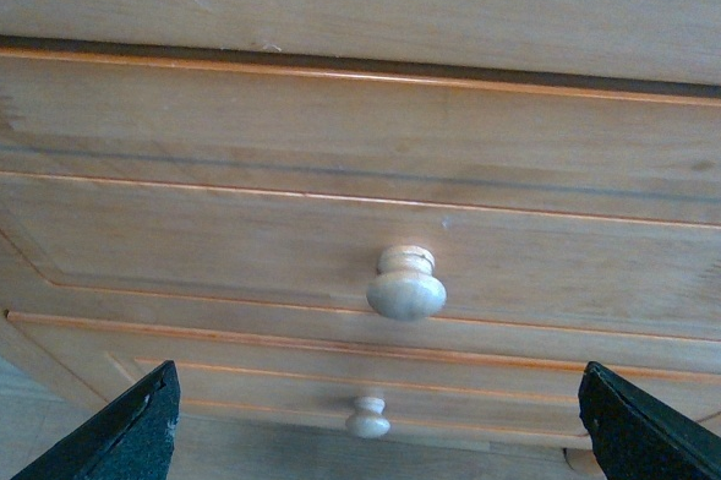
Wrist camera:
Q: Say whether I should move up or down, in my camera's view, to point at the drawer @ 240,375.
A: Down
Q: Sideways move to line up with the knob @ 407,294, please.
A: Right: 1.6 cm
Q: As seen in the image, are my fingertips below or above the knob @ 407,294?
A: Below
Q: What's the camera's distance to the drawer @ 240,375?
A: 28.0 cm
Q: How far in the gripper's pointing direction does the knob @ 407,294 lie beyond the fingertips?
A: 5.3 cm
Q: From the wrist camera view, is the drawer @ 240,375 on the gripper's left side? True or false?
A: True
